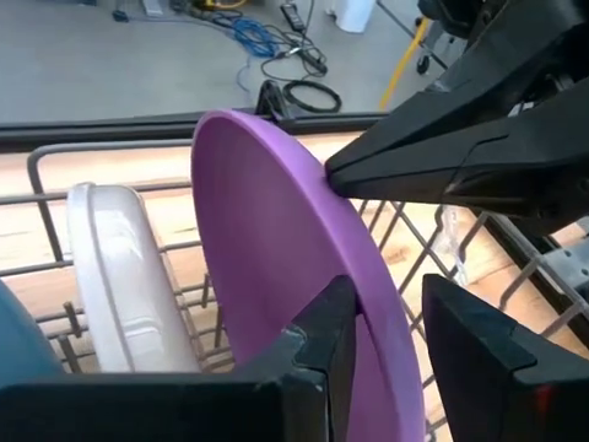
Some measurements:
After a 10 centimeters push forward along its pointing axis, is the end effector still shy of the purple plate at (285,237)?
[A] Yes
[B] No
B
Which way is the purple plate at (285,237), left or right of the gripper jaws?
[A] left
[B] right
A
